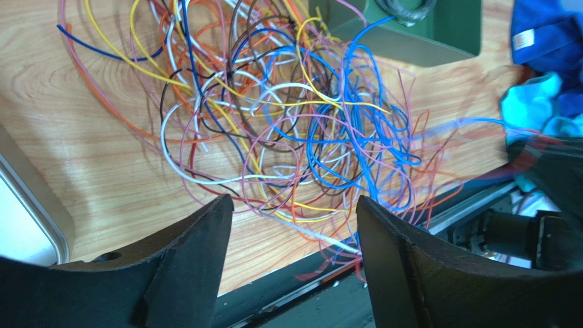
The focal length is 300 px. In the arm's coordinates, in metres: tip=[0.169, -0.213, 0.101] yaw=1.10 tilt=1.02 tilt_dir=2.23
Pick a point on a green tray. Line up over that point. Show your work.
Green tray: at (446, 23)
Going straight down, the gripper lands at: (225, 191)
Error right in the picture ≈ 0.264 m
Error up in the picture ≈ 0.194 m
Picture right, in the arm's axes = (cos(yaw), sin(yaw)) = (cos(1.10), sin(1.10)) = (0.454, 0.891)
Picture up, in the arm's axes = (-sin(yaw), cos(yaw)) = (-0.891, 0.454)
Move = error right * picture right + error up * picture up = 0.264 * (0.454, 0.891) + 0.194 * (-0.891, 0.454) = (-0.053, 0.323) m
Target = tip + move = (0.169, -0.213) + (-0.053, 0.323) = (0.116, 0.110) m
Length of the move = sqrt((-0.053)^2 + 0.323^2) = 0.327 m
Lined up before moving (within 0.02 m)? 0.327 >= 0.02, so no
